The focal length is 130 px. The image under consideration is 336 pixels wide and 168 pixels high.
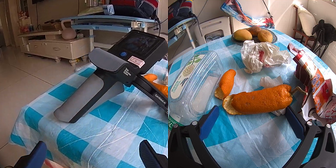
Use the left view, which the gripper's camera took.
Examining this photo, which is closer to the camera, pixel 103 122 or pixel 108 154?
pixel 108 154

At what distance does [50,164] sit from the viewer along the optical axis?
33.0cm

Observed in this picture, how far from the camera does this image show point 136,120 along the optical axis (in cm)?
21.7

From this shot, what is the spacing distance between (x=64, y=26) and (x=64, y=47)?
0.25 metres

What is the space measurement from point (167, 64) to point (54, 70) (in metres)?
1.25

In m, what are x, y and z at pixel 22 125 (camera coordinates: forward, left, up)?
(0.286, 0.152, -0.096)

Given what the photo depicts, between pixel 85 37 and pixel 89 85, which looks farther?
pixel 85 37

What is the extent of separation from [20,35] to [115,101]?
2469 mm

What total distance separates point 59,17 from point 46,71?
949 mm

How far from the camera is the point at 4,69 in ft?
6.20

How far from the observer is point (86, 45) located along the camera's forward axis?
57.82 inches

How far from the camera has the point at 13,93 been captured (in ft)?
3.88

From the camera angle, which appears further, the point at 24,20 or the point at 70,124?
the point at 24,20

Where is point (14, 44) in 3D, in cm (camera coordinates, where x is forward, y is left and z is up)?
(360.1, 216.7, 132.7)

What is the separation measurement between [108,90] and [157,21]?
2.856 feet

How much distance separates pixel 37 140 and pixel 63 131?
12.7 cm

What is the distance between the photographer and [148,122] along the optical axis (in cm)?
20.8

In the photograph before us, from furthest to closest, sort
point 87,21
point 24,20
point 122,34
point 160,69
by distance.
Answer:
point 24,20
point 122,34
point 87,21
point 160,69

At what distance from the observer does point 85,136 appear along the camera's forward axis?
194 millimetres

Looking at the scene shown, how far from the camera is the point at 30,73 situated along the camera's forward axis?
154.3 centimetres

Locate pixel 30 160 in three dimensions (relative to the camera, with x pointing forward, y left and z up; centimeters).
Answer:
(7.5, 3.9, -5.2)

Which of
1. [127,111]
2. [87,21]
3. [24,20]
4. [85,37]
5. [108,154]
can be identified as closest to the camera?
[108,154]

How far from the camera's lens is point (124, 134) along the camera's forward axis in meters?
0.19
